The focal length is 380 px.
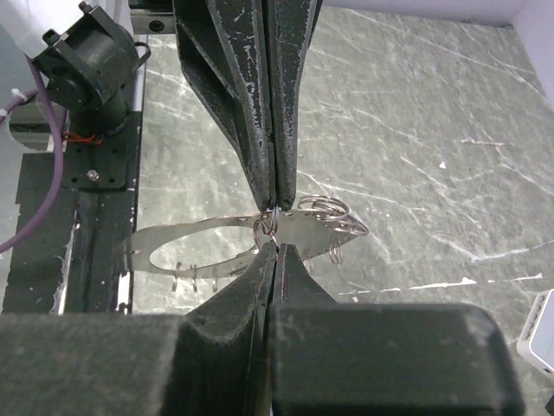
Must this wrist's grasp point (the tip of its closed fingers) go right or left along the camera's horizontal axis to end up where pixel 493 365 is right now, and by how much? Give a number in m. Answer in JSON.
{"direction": "right", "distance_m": 0.016}

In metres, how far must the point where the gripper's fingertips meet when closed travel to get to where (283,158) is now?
0.040

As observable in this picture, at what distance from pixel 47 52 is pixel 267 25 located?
315mm

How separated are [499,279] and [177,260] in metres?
0.426

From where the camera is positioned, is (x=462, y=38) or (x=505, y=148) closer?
(x=505, y=148)

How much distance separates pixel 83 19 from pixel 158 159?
174 mm

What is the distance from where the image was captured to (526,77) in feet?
2.241

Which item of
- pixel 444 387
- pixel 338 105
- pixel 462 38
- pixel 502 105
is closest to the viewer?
pixel 444 387

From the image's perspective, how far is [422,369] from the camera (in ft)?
0.098

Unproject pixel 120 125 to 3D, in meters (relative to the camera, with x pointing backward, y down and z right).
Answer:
(-0.473, -0.102, -0.193)

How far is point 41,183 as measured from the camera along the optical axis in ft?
1.444

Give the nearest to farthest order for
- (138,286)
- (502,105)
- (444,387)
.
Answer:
(444,387), (138,286), (502,105)

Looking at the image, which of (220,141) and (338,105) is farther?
(338,105)

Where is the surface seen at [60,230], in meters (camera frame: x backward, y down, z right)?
(-0.425, 0.024, -0.239)

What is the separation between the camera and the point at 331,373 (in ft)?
0.098

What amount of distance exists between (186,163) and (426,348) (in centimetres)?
48.1

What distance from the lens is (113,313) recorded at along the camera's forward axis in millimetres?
403

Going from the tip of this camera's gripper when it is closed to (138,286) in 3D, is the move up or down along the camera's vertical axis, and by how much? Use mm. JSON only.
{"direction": "down", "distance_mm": 68}

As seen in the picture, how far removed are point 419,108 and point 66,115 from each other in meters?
0.507

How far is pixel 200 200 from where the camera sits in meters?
0.472

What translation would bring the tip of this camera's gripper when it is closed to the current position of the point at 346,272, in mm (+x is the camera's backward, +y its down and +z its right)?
(-317, 62, 86)

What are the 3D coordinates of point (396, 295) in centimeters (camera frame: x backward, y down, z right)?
(-46.5, 11.0, 15.0)

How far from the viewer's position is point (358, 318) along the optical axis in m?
0.033

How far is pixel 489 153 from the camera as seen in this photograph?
589mm

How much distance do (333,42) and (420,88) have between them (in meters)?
0.165

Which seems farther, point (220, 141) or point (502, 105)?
point (502, 105)

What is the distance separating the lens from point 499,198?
0.555 meters
